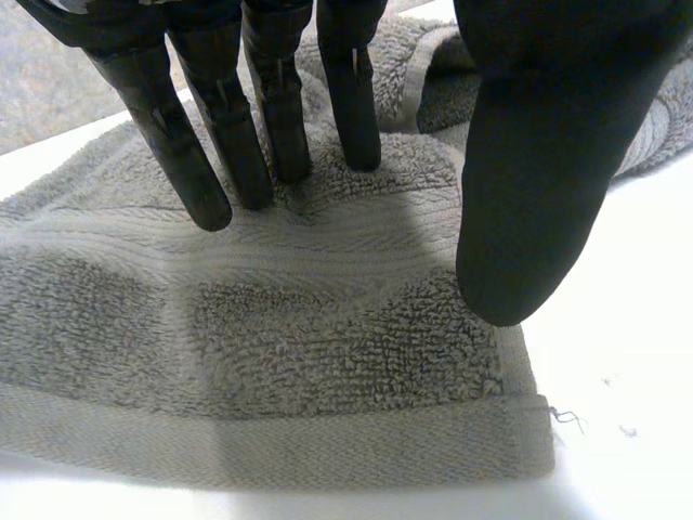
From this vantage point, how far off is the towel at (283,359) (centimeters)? Its depth is about 13.6 centimeters.
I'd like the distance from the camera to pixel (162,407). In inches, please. Maybe 5.4 inches.
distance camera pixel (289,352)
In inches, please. Around 5.4 inches.
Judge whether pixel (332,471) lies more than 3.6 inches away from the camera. yes
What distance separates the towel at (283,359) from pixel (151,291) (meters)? Looks like 0.064 meters.
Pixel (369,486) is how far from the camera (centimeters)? 11.5 centimeters or so.
